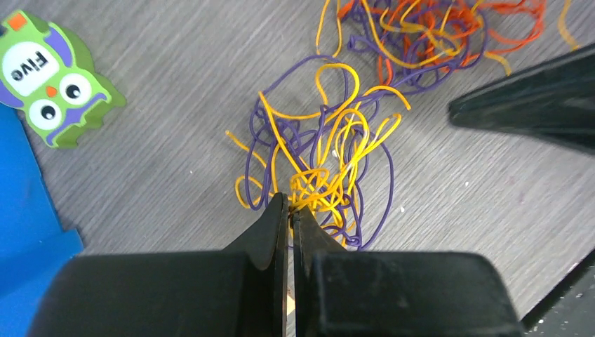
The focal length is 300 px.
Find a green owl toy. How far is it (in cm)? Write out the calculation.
Pixel: (52, 86)
Opposite edges: (13, 107), (84, 45)
Apparent size = √((84 − 13)² + (107 − 45)²) = 94 px
True size ≈ 5.3 cm
Depth = focal length × true size ÷ apparent size = 300 × 5.3 ÷ 94 = 16.9 cm
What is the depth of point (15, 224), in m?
0.16
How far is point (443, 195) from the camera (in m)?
0.21
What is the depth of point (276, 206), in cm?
12.5
